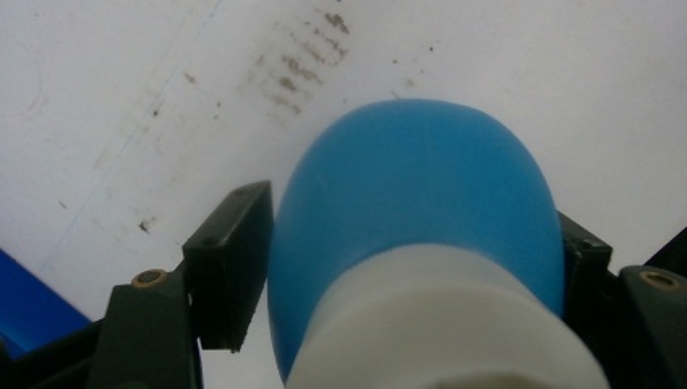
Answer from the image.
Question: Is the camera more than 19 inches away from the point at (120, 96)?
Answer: No

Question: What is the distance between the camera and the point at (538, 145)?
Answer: 207 millimetres

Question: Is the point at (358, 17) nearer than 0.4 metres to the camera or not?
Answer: Yes

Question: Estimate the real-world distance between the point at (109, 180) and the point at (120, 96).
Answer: 55 millimetres

